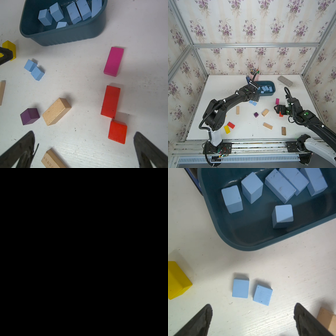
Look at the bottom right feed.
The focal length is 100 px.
What's the lateral misalignment of the neighbour cube located at column 262, row 294 relative to the jaws? Report lengths in millimetres. Roughly is fine.
16 to the right
In gripper-forward terms, how far away is the neighbour cube located at column 262, row 294 from the tips? Report lengths in millimetres. Roughly is fine. Leave out the unit.
65
